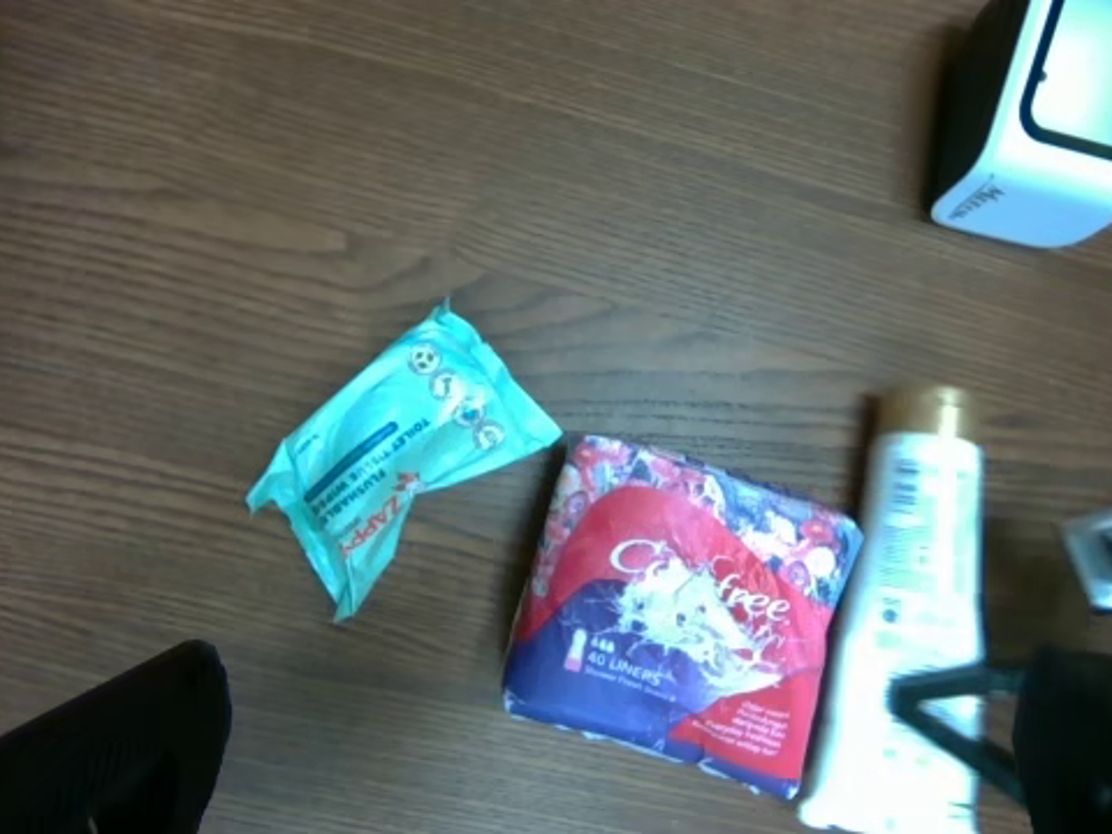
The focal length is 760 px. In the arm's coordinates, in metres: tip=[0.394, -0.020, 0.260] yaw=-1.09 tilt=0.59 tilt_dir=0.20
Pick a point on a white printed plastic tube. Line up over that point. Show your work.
White printed plastic tube: pixel (886, 786)
Spot straight below the gripper: (499, 548)
Gap right in the image ~ 0.170 m
Gap up in the image ~ -0.102 m
Image right, in the arm's axes = (cos(yaw), sin(yaw)) = (cos(-1.09), sin(-1.09)) = (0.462, -0.887)
Image up, in the arm's axes = (-sin(yaw), cos(yaw)) = (0.887, 0.462)
Move = gap right * image right + gap up * image up = 0.170 * (0.462, -0.887) + (-0.102) * (0.887, 0.462) = (-0.012, -0.198) m
Goal = tip + move = (0.394, -0.020) + (-0.012, -0.198) = (0.382, -0.218) m
Distance to move = sqrt((-0.012)**2 + (-0.198)**2) = 0.198 m
Lined up before the move (within 0.02 m)? 0.198 >= 0.02, so no
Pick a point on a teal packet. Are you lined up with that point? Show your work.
Teal packet: pixel (432, 418)
Spot straight below the gripper: (499, 548)
Gap right in the image ~ -0.032 m
Gap up in the image ~ 0.058 m
Image right, in the arm's axes = (cos(yaw), sin(yaw)) = (cos(-1.09), sin(-1.09)) = (0.462, -0.887)
Image up, in the arm's axes = (-sin(yaw), cos(yaw)) = (0.887, 0.462)
Move = gap right * image right + gap up * image up = -0.032 * (0.462, -0.887) + 0.058 * (0.887, 0.462) = (0.037, 0.055) m
Goal = tip + move = (0.394, -0.020) + (0.037, 0.055) = (0.431, 0.035) m
Distance to move = sqrt(0.037**2 + 0.055**2) = 0.066 m
Lined up (within 0.02 m)? 0.066 >= 0.02, so no
